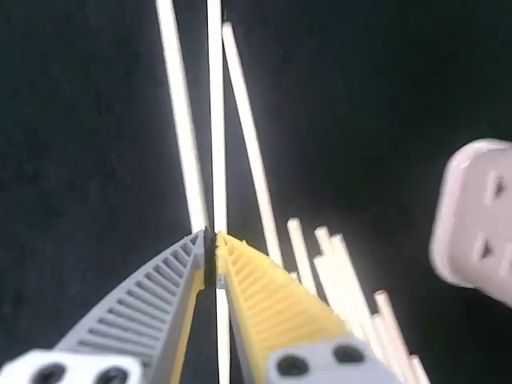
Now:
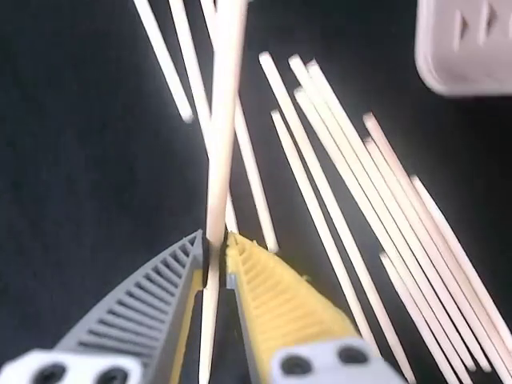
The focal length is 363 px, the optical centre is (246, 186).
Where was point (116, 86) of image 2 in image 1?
[138, 203]
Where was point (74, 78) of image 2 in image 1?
[95, 184]
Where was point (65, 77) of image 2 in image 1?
[86, 181]
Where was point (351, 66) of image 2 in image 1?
[379, 234]
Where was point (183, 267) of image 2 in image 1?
on the gripper
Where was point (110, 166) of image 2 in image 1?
[107, 281]
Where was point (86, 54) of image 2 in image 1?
[116, 164]
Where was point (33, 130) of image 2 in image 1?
[33, 228]
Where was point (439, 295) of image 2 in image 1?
out of view
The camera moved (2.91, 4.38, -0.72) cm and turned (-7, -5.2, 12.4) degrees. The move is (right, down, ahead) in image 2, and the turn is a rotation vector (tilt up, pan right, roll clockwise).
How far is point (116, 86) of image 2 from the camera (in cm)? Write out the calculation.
In image 1: (138, 203)
Lens distortion: small
Corrected for the turn = (138, 203) rotated by (7, 5.2, -12.4) degrees = (174, 178)
Shift in y = 178 − 86 = 92 px
Pixels from centre = 178 − 186 = -8 px
Depth = (focal length × move down − pixels from centre × move ahead) ÷ shift = (363 × 4.38 − (-8) × (-0.72)) ÷ 92 = (1589.94 − 5.76) ÷ 92 = 1584.18 ÷ 92 = 17.2 cm
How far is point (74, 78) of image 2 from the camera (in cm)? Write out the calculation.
In image 1: (95, 184)
Lens distortion: small
Corrected for the turn = (95, 184) rotated by (7, 5.2, -12.4) degrees = (130, 169)
Shift in y = 169 − 78 = 91 px
Pixels from centre = 169 − 186 = -17 px
Depth = (focal length × move down − pixels from centre × move ahead) ÷ shift = (363 × 4.38 − (-17) × (-0.72)) ÷ 91 = (1589.94 − 12.24) ÷ 91 = 1577.7 ÷ 91 = 17.3 cm
